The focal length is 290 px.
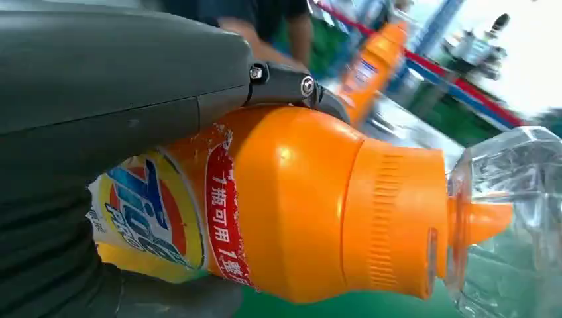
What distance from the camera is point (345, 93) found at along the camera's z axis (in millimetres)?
700
